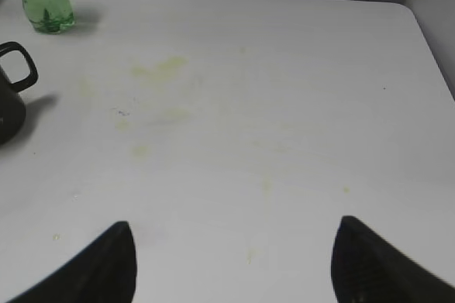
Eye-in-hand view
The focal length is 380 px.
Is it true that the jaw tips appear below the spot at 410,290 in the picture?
no

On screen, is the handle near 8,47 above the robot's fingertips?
yes

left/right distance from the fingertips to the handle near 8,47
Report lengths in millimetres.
left: 224 mm

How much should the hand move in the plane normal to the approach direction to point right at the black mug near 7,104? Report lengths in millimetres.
left: 227 mm; down: 27 mm

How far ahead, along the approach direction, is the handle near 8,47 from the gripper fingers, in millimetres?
about 309 mm

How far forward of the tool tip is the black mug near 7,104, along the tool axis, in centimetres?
about 28.8 cm

